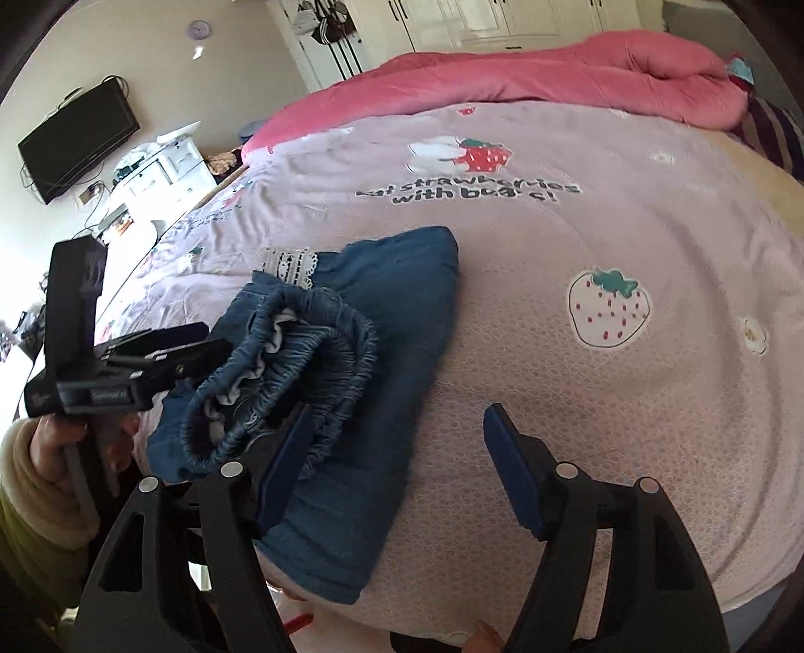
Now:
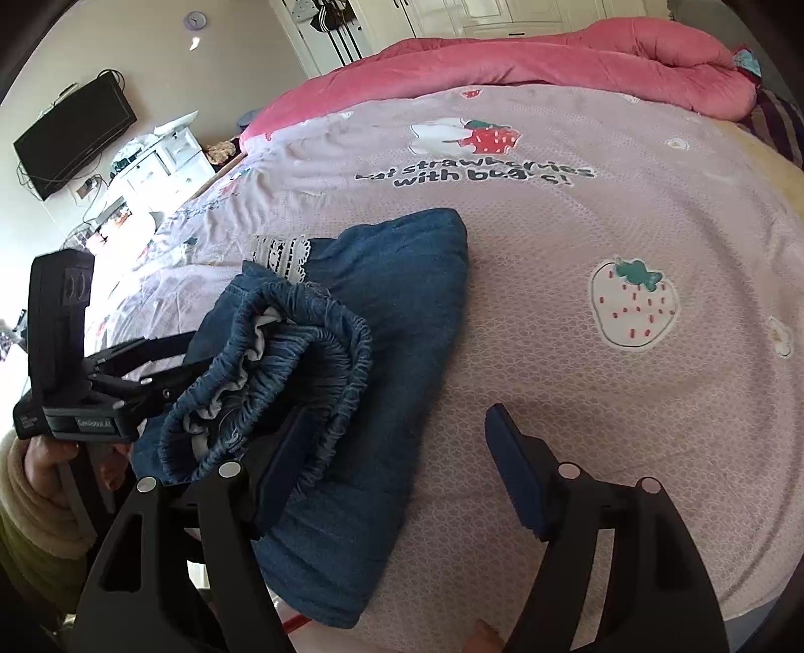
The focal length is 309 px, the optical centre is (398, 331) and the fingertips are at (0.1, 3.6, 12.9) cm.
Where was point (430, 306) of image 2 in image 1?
[425, 312]
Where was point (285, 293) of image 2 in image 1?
[303, 296]
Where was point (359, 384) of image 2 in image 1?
[365, 374]
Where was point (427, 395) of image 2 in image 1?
[420, 389]
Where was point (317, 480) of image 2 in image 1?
[326, 456]
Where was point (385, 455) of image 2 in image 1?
[384, 440]
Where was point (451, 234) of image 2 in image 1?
[444, 249]
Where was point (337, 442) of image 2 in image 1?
[344, 423]
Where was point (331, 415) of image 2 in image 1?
[337, 402]
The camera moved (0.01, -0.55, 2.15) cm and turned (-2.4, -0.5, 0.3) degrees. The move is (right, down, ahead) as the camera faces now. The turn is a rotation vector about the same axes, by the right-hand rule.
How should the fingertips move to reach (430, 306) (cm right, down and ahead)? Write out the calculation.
Match in image 1: (425, 312)
Lens distortion: small
Without the rotation = (425, 312) rotated by (2.4, 0.5, -0.3) degrees = (428, 299)
Disparity in y = 299 - 306 = -7 px, too small to triangulate
Depth ~ 15.2 cm
Right of the camera = (x - centre x) * depth / focal length = (430 - 398) * 15.2 / 309 = 1.6 cm
Down from the camera = (y - centre y) * depth / focal length = (306 - 331) * 15.2 / 309 = -1.2 cm
From the fingertips = (right, down, depth) - fingertips = (1.6, -1.2, 15.2) - (0.1, 3.6, 12.9) = (1.5, -4.8, 2.3) cm
If I closed now, would that point be between the fingertips? no
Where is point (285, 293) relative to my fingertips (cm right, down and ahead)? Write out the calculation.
Match in image 1: (303, 296)
Lens distortion: too large to triangulate
Depth ~ 14.1 cm
Right of the camera ~ -5.5 cm
Down from the camera ~ -1.8 cm
From the fingertips = (right, down, depth) - fingertips = (-5.5, -1.8, 14.1) - (0.1, 3.6, 12.9) = (-5.6, -5.4, 1.2) cm
If I closed now, would that point be between the fingertips? no
